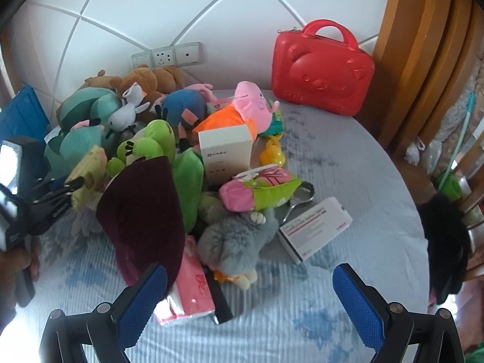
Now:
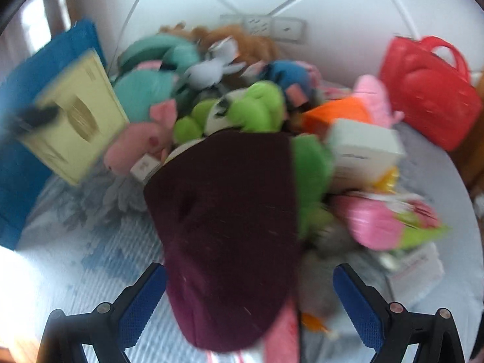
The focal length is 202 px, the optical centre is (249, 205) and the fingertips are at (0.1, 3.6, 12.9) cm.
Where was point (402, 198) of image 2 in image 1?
[257, 170]
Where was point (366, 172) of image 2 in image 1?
[235, 160]
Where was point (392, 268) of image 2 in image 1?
[262, 222]
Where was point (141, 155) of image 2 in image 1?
[90, 192]
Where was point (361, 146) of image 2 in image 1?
[215, 146]
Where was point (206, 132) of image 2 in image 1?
[126, 165]
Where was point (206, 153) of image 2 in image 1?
[121, 180]
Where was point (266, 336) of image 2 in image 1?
[177, 282]
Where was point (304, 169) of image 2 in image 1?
[188, 172]
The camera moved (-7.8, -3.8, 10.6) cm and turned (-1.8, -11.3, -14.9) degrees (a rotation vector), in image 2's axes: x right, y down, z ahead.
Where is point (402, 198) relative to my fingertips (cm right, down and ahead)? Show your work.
Match in image 1: (257, 170)
Lens distortion: too large to triangulate
Estimated depth ≈ 15.5 cm
Right of the camera ≈ 14.9 cm
Down from the camera ≈ -0.7 cm
Offset = (right, down, depth) - fingertips = (14.9, -0.7, 15.5) - (0.1, 3.6, 12.9) = (14.8, -4.3, 2.6) cm
If I closed now, would that point be between the fingertips? no
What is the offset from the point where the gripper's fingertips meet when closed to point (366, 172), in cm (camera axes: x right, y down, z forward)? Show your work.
Match in image 1: (235, 160)
Lens distortion: too large to triangulate
Estimated depth ≈ 19.9 cm
Right of the camera ≈ 13.2 cm
Down from the camera ≈ -3.8 cm
Offset = (right, down, depth) - fingertips = (13.2, -3.8, 19.9) - (0.1, 3.6, 12.9) = (13.1, -7.4, 7.0) cm
If I closed now, would that point be between the fingertips? no
